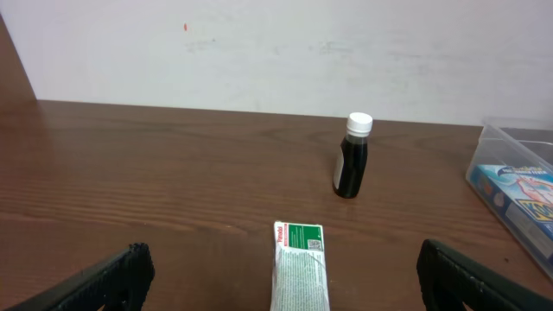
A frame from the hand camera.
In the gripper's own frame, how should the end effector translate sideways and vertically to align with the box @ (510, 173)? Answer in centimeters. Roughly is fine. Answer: 31 centimeters right; 11 centimeters down
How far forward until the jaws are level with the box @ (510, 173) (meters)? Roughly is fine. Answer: roughly 0.25 meters
